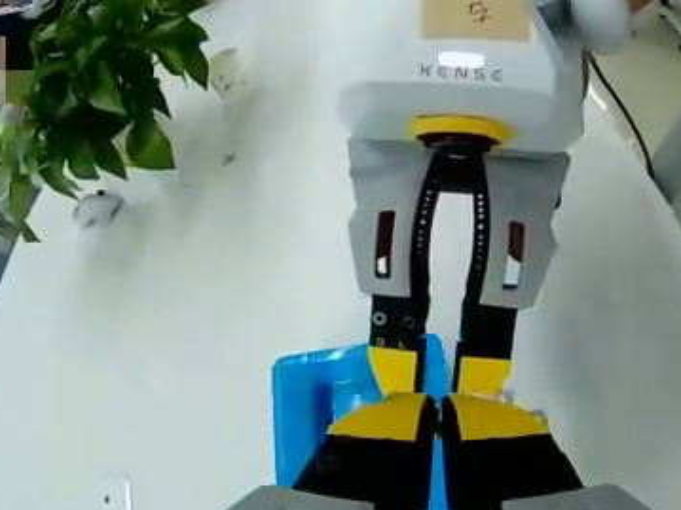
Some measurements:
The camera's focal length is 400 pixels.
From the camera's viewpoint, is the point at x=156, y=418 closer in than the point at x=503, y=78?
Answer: No.
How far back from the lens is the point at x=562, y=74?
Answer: Maybe 3.0 inches.
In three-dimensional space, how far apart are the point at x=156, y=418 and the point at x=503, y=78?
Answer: They're about 16.4 inches apart.
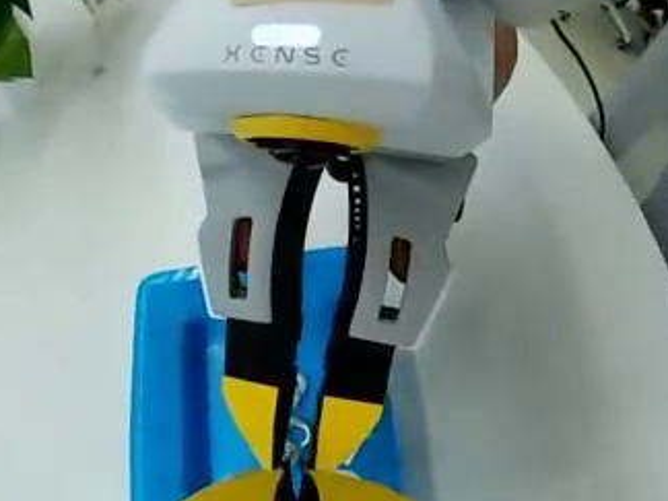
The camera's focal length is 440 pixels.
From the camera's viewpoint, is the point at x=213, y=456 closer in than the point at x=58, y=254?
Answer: Yes.
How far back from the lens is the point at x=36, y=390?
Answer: Maybe 9.3 inches.
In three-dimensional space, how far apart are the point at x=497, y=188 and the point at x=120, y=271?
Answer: They're about 10.9 inches apart.
